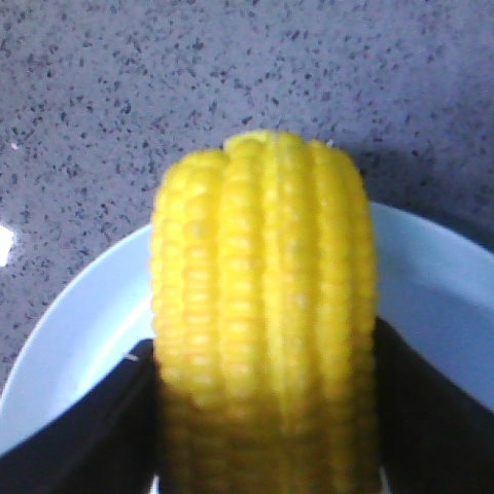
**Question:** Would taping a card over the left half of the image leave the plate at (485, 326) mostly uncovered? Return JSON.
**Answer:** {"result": "yes"}

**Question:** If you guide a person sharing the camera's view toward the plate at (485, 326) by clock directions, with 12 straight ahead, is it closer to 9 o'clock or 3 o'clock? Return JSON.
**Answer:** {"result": "3 o'clock"}

